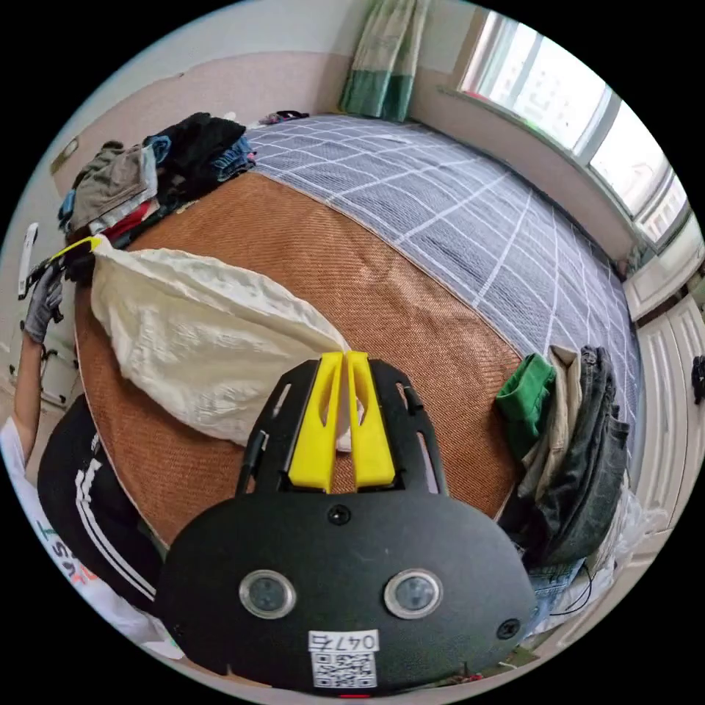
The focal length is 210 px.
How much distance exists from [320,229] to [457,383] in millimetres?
405

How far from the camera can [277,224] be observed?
1.252 feet

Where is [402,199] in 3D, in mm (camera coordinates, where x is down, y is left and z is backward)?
(-441, -129, -469)

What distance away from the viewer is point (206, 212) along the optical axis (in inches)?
14.82

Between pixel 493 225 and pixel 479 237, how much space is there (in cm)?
15.0

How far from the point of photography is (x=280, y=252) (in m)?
0.36

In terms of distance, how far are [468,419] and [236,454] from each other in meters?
0.36

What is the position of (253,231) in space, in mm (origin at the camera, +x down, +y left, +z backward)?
(-274, 221, -369)

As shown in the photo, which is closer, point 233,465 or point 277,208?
point 233,465

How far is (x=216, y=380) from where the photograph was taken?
0.25m

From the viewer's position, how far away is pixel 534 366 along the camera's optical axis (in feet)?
0.92

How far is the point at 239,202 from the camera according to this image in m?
0.40

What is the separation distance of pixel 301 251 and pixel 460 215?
505mm

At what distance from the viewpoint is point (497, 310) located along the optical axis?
0.38 meters

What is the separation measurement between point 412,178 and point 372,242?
1.395 ft

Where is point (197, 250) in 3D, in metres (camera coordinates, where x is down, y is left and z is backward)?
(-0.234, 0.347, -0.337)

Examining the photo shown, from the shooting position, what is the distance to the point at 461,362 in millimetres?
331

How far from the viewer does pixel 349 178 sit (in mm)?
478

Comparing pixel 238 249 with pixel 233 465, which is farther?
pixel 238 249

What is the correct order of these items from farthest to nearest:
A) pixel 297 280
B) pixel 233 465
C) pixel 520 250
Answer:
pixel 520 250 → pixel 297 280 → pixel 233 465

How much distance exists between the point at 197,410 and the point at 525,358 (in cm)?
57.7

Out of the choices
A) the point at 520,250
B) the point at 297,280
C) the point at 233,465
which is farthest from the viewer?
the point at 520,250

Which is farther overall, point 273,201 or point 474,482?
point 273,201
